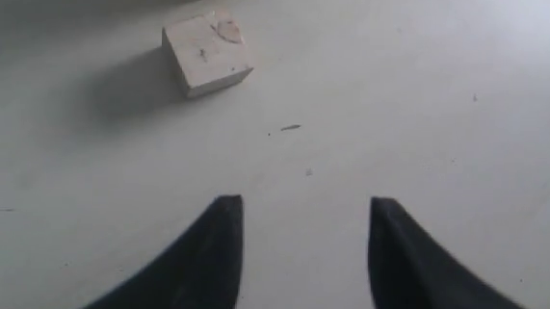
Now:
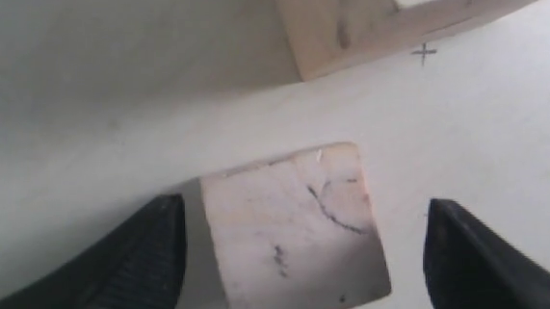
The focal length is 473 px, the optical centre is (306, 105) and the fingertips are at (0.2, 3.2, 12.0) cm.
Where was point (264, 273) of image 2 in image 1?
[197, 60]
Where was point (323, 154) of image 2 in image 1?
[215, 12]
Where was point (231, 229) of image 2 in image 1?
[180, 43]
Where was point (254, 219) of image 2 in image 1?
[189, 39]
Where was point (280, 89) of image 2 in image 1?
[195, 2]
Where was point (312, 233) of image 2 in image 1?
[215, 44]
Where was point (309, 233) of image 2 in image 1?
[214, 44]
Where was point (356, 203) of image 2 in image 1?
[233, 31]
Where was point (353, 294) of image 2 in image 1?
[238, 67]
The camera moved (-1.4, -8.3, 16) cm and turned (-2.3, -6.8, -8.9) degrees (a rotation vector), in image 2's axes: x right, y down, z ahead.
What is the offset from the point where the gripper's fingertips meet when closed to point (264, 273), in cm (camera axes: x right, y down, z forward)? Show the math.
Match in image 1: (197, 60)
Lens distortion: small
With the camera's turn undone = (197, 60) rotated by (2.3, 6.8, 8.9) degrees = (264, 30)
Disparity in y = 30 - 273 = -243 px
Pixels from centre = 30 - 105 = -75 px
Depth = (focal length * move down - pixels from centre * move ahead) / disparity = (473 * (-8.3) - (-75) * 16) / (-243) = (-3925.9 - (-1200)) / (-243) = -2725.9 / (-243) = 11.2 cm
Right of the camera = (x - centre x) * depth / focal length = (264 - 306) * 11.2 / 473 = -1.0 cm
Down from the camera = (y - centre y) * depth / focal length = (273 - 105) * 11.2 / 473 = 4.0 cm
Offset = (right, down, depth) - fingertips = (-1.0, 4.0, 11.2) - (0.2, 3.2, 12.0) = (-1.2, 0.8, -0.8) cm
Between the fingers? yes
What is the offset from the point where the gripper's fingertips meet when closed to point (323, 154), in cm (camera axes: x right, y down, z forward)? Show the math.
Match in image 1: (215, 12)
Lens distortion: small
With the camera's turn undone = (215, 12) rotated by (2.3, 6.8, 8.9) degrees = (288, -15)
Disparity in y = -15 - 154 = -169 px
Pixels from centre = -15 - 105 = -120 px
Depth = (focal length * move down - pixels from centre * move ahead) / disparity = (473 * (-8.3) - (-120) * 16) / (-169) = (-3925.9 - (-1920)) / (-169) = -2005.9 / (-169) = 11.9 cm
Right of the camera = (x - centre x) * depth / focal length = (323 - 306) * 11.9 / 473 = 0.4 cm
Down from the camera = (y - centre y) * depth / focal length = (154 - 105) * 11.9 / 473 = 1.2 cm
Offset = (right, down, depth) - fingertips = (0.4, 1.2, 11.9) - (0.2, 3.2, 12.0) = (0.2, -2.0, -0.1) cm
Between the fingers? no
